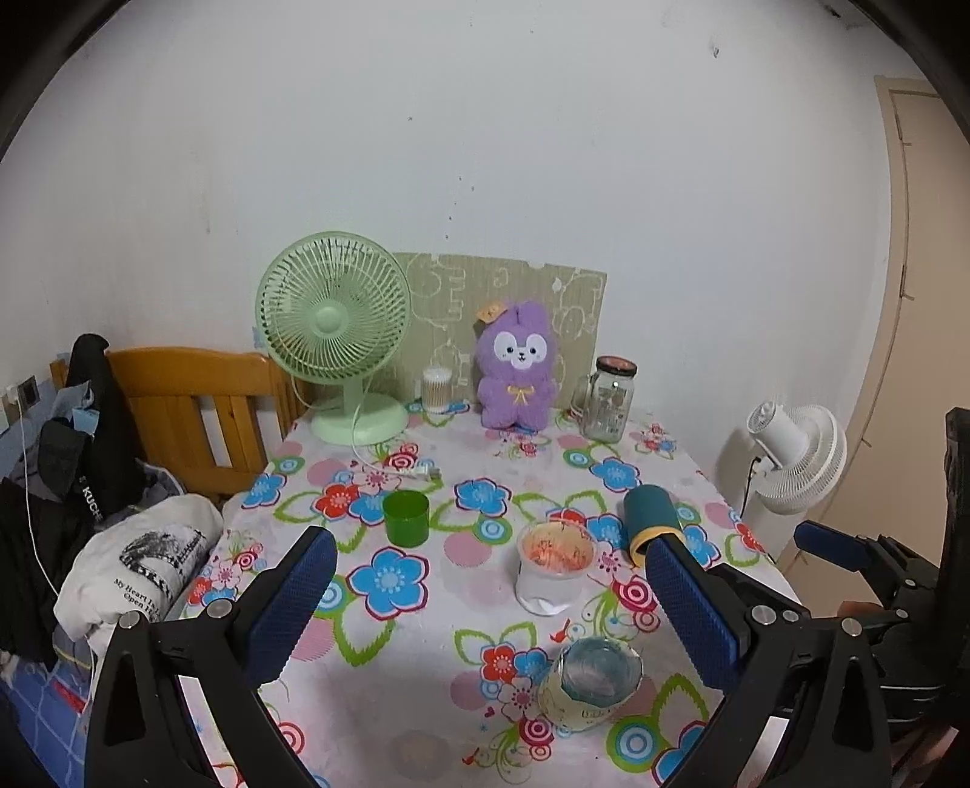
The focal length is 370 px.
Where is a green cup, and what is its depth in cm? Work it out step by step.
Location: (405, 507)
Endpoints: (385, 518), (428, 518)
Span in the image = 428 − 385 = 43 px
True span ≈ 4.6 cm
Distance = focal length × true span ÷ span in the image = 370 × 4.6 ÷ 43 = 39.6 cm
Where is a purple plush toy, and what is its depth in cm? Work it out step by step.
Location: (516, 348)
Endpoints: (515, 305), (517, 423)
Span in the image = √((517 − 515)² + (423 − 305)²) = 118 px
True span ≈ 21.2 cm
Distance = focal length × true span ÷ span in the image = 370 × 21.2 ÷ 118 = 66.5 cm
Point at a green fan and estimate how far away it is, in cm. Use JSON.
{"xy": [331, 299], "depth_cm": 42.4}
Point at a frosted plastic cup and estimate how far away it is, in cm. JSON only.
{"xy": [557, 554], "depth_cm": 36.4}
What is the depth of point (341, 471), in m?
0.51
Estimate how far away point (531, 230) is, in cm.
60.5
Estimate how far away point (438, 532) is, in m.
0.42
